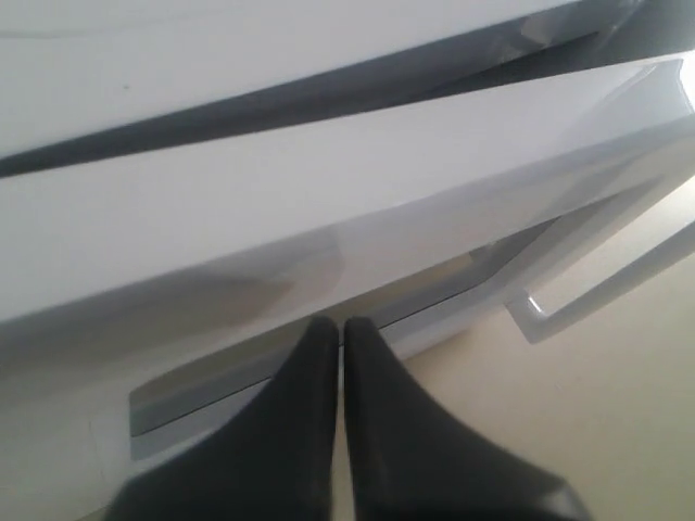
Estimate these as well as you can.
[request] Estimate, in the real 3D scene, the distance from the spot at pixel (x=468, y=340) to the spot at pixel (x=293, y=457). Measure in centimeters. No need to be exact.
[reply] 37 cm
[request] Can you tell how far the spot at pixel (x=293, y=457) is from the camera? Measure in centimeters. No need to be exact.
[reply] 6 cm
[request] Which has the larger distance to the camera, the spot at pixel (x=565, y=420) or the spot at pixel (x=267, y=453)?
[reply] the spot at pixel (x=565, y=420)
[request] Is the spot at pixel (x=468, y=340) or is the spot at pixel (x=411, y=435) the farther one from the camera?
[reply] the spot at pixel (x=468, y=340)
[request] For this image, determine the depth of the spot at pixel (x=665, y=384). Measure in centimeters. No need to be exact.
[reply] 44 cm
[request] I want to know how far the spot at pixel (x=634, y=316) is from the camera. Measure in centimeters. No need to be exact.
[reply] 48 cm
[request] What distance separates the spot at pixel (x=565, y=420) from the spot at pixel (x=267, y=453)? Measure in centimeters. No need to be exact.
[reply] 39 cm
[request] In the actual world, the spot at pixel (x=634, y=316) is how far from the spot at pixel (x=665, y=384)? Measure in centimeters. No need to be exact.
[reply] 6 cm
